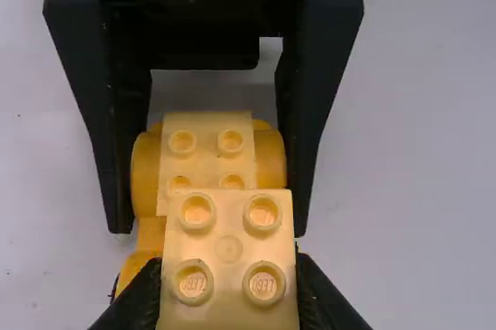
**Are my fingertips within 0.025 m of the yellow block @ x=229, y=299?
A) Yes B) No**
A)

